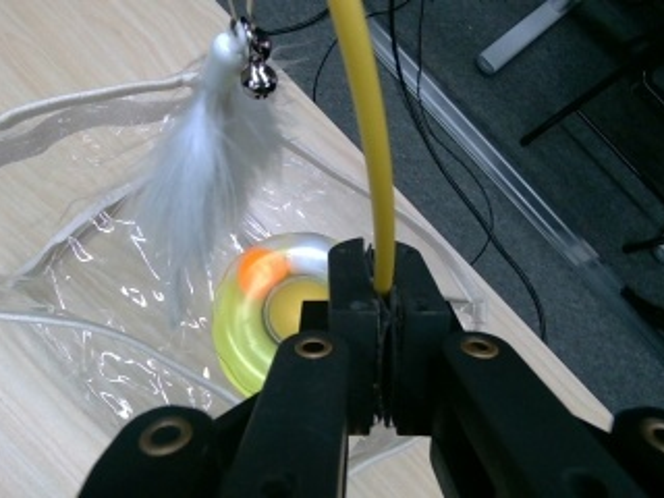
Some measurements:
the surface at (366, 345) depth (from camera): 82 mm
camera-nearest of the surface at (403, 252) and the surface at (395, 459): the surface at (403, 252)
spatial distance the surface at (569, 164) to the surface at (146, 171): 1295 mm
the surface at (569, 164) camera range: 1345 mm
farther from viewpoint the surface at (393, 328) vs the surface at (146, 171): the surface at (146, 171)
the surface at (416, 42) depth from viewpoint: 1338 mm
